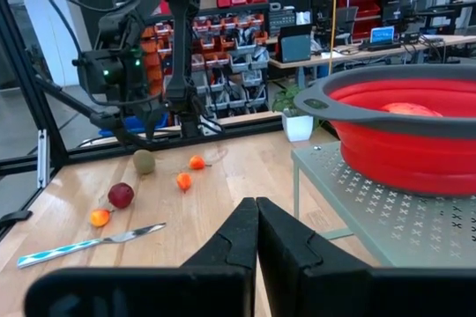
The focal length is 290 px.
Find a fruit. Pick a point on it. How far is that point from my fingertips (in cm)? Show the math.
Where the fingertips would meet: at (253, 208), depth ≈ 10.9 cm
Fruit: at (122, 194), depth ≈ 54.5 cm
Ahead = object depth - fingertip depth = 54.5 - 10.9 = 43.6 cm
Right of the fingertips ≈ -20.9 cm
Down from the fingertips ≈ 4.6 cm
Straight-line distance = sqrt(ahead^2 + right^2 + down^2) = sqrt(43.6^2 + (-20.9)^2 + 4.6^2) = 48.6 cm
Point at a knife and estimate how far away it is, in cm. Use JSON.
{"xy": [45, 255], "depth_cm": 45.0}
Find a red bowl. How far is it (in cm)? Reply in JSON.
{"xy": [421, 154], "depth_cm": 20.6}
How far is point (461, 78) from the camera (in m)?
0.307
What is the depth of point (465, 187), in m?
0.217
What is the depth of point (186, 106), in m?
0.742
